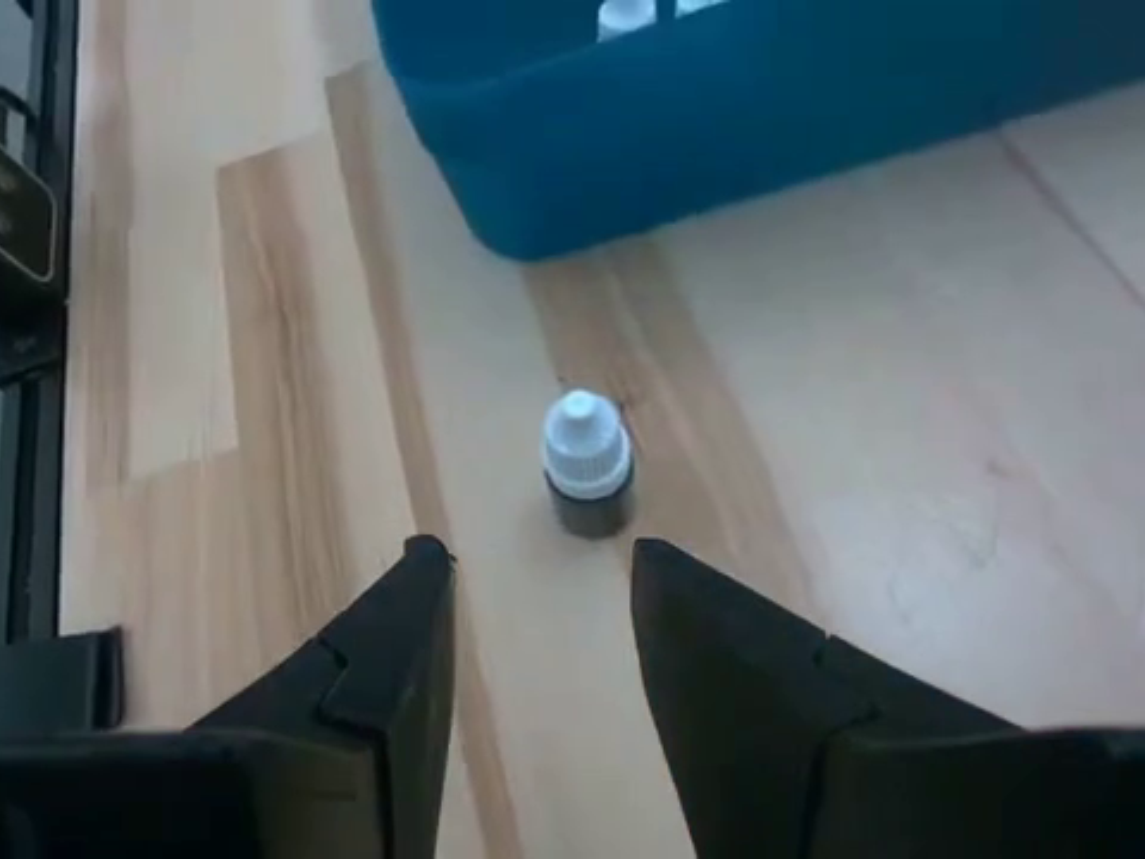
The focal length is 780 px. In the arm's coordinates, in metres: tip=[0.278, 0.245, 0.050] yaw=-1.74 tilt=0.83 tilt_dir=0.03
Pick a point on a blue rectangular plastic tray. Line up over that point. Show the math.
Blue rectangular plastic tray: pixel (592, 139)
Where the gripper would land: (583, 653)
Offset right in the image: about 0.012 m
Offset up in the image: about 0.107 m
Image right, in the arm's axes = (cos(yaw), sin(yaw)) = (cos(-1.74), sin(-1.74)) = (-0.168, -0.986)
Image up, in the arm's axes = (-sin(yaw), cos(yaw)) = (0.986, -0.168)
Move = offset right * image right + offset up * image up = 0.012 * (-0.168, -0.986) + 0.107 * (0.986, -0.168) = (0.103, -0.030) m
New position = tip + move = (0.278, 0.245) + (0.103, -0.030) = (0.381, 0.215) m
Distance to move = sqrt(0.103^2 + (-0.030)^2) = 0.107 m
Lined up to begin with (within 0.02 m)? 0.107 >= 0.02, so no
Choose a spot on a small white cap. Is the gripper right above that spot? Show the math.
Small white cap: pixel (588, 442)
Where the gripper would land: (583, 653)
Offset right in the image: about 0.006 m
Offset up in the image: about 0.030 m
Image right, in the arm's axes = (cos(yaw), sin(yaw)) = (cos(-1.74), sin(-1.74)) = (-0.168, -0.986)
Image up, in the arm's axes = (-sin(yaw), cos(yaw)) = (0.986, -0.168)
Move = offset right * image right + offset up * image up = 0.006 * (-0.168, -0.986) + 0.030 * (0.986, -0.168) = (0.029, -0.011) m
New position = tip + move = (0.278, 0.245) + (0.029, -0.011) = (0.307, 0.234) m
Distance to move = sqrt(0.029^2 + (-0.011)^2) = 0.031 m
Lined up (within 0.02 m)? 0.031 >= 0.02, so no
